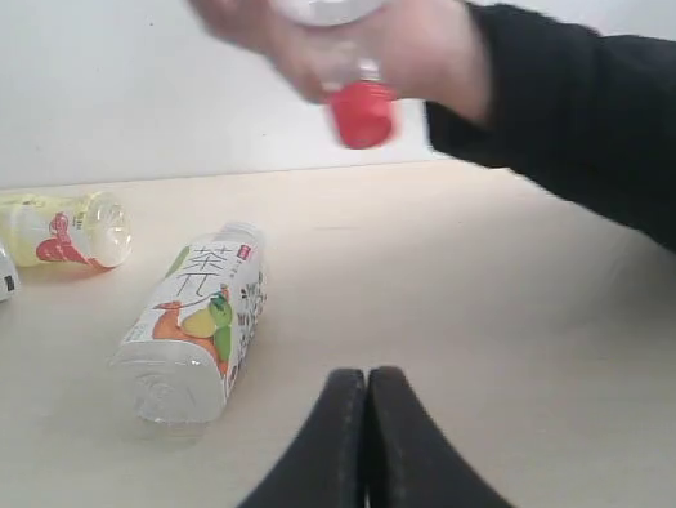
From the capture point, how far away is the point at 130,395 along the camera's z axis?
1.199ft

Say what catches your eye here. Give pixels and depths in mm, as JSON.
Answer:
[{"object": "black sleeve", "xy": [618, 108], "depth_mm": 331}]

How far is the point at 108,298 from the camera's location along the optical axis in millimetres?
508

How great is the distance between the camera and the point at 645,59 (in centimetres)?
33.7

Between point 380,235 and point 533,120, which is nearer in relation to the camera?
point 533,120

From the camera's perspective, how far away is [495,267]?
493 mm

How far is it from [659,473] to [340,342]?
0.203 m

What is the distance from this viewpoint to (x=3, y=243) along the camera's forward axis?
1.772 ft

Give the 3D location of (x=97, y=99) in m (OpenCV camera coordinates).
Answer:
(-0.250, -0.160, 0.669)

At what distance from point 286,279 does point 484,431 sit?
0.211 m

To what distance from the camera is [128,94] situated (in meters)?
0.663

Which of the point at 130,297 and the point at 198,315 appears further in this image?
the point at 130,297

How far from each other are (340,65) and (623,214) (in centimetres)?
20.2

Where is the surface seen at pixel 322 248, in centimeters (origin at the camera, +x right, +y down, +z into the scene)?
(-1.3, -0.5, 54.3)

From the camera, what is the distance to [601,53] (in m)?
0.332

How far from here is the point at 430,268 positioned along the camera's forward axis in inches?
19.68

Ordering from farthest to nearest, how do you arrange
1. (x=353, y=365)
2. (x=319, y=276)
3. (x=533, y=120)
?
(x=319, y=276) → (x=353, y=365) → (x=533, y=120)

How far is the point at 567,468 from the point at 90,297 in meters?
0.370
